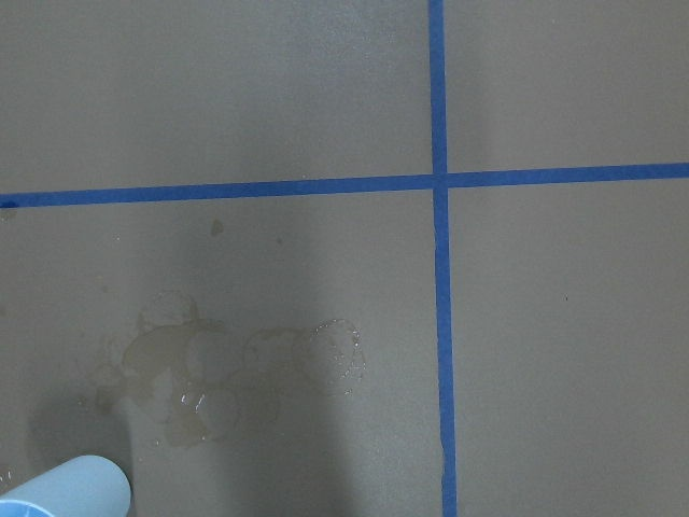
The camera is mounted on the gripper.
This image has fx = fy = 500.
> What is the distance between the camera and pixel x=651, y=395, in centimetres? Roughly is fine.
approximately 34 cm
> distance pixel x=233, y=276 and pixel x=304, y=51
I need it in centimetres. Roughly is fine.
approximately 16 cm
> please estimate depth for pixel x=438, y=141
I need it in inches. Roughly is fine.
approximately 13 in
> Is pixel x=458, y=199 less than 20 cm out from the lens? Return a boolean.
false
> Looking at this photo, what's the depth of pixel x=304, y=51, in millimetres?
approximately 337 mm
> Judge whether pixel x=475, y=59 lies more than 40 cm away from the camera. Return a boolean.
false
